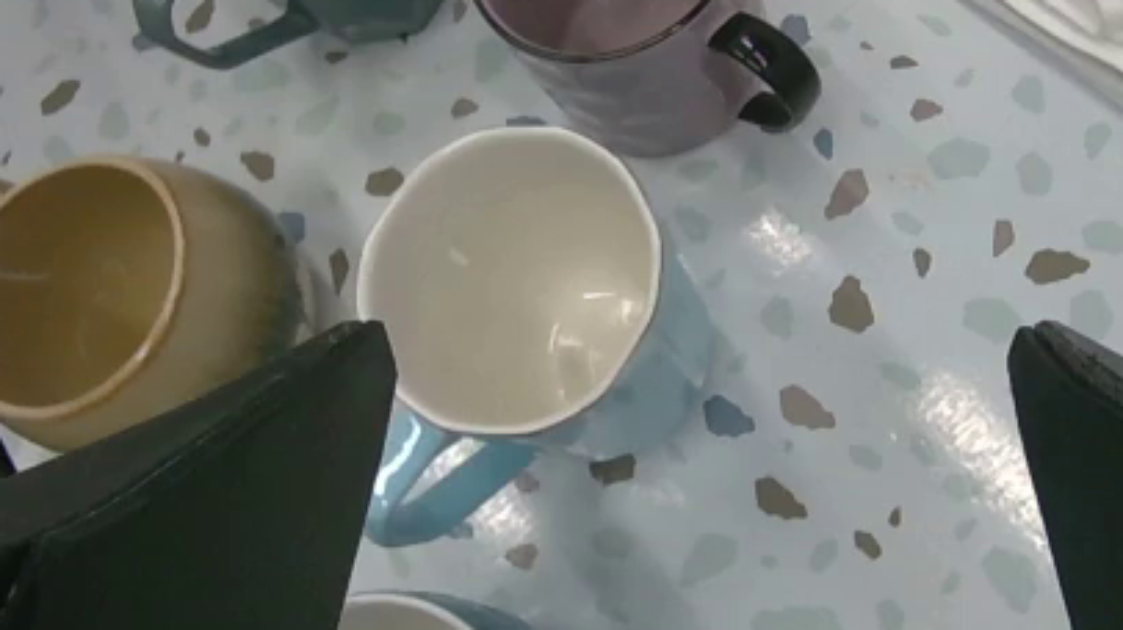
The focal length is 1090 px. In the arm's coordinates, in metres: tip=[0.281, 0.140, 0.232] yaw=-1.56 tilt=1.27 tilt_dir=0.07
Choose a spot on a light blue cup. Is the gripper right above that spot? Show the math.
Light blue cup: pixel (532, 297)
Going straight down, the gripper lands at: (832, 525)
Error right in the picture ~ -0.088 m
Error up in the picture ~ 0.067 m
Picture right, in the arm's axes = (cos(yaw), sin(yaw)) = (cos(-1.56), sin(-1.56)) = (0.011, -1.000)
Picture up, in the arm's axes = (-sin(yaw), cos(yaw)) = (1.000, 0.011)
Move = error right * picture right + error up * picture up = -0.088 * (0.011, -1.000) + 0.067 * (1.000, 0.011) = (0.066, 0.089) m
New position = tip + move = (0.281, 0.140) + (0.066, 0.089) = (0.347, 0.229) m
Length of the move = sqrt(0.066**2 + 0.089**2) = 0.111 m
Lined up (within 0.02 m)? 0.111 >= 0.02, so no
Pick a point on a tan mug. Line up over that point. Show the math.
Tan mug: pixel (120, 285)
Going straight down, the gripper lands at: (832, 525)
Error right in the picture ~ -0.246 m
Error up in the picture ~ 0.083 m
Picture right, in the arm's axes = (cos(yaw), sin(yaw)) = (cos(-1.56), sin(-1.56)) = (0.011, -1.000)
Picture up, in the arm's axes = (-sin(yaw), cos(yaw)) = (1.000, 0.011)
Move = error right * picture right + error up * picture up = -0.246 * (0.011, -1.000) + 0.083 * (1.000, 0.011) = (0.080, 0.247) m
New position = tip + move = (0.281, 0.140) + (0.080, 0.247) = (0.361, 0.387) m
Length of the move = sqrt(0.080**2 + 0.247**2) = 0.260 m
Lined up to begin with (within 0.02 m)? 0.260 >= 0.02, so no
